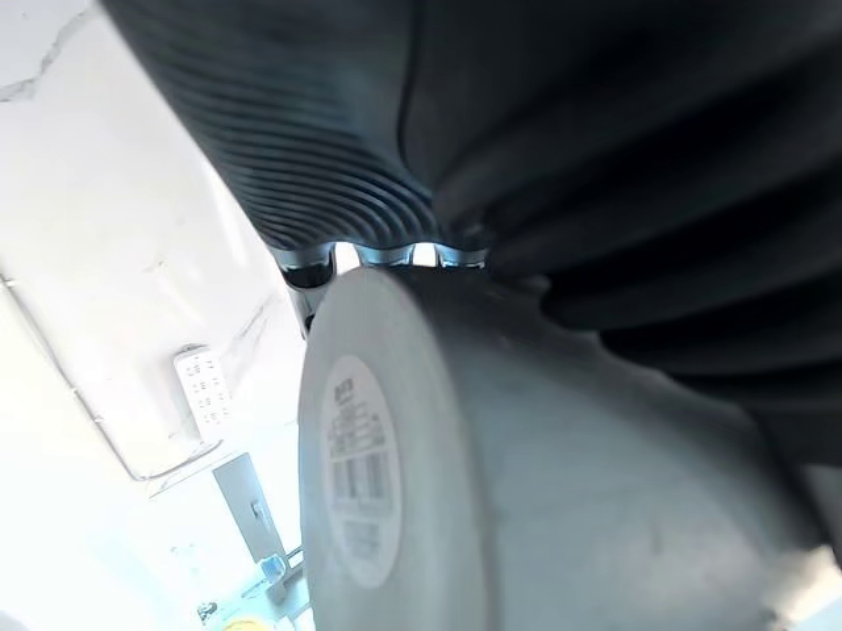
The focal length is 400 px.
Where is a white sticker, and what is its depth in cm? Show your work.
Position in the image: (361, 463)
Opposite edges: (355, 357), (367, 587)
Span in the image = sqrt((367 - 355)^2 + (587 - 357)^2) = 230 px
True span: about 4.7 cm
Distance = focal length * true span / span in the image = 400 * 4.7 / 230 = 8.2 cm
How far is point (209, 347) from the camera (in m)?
0.721
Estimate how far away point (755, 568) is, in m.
0.066
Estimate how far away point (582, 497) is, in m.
0.061
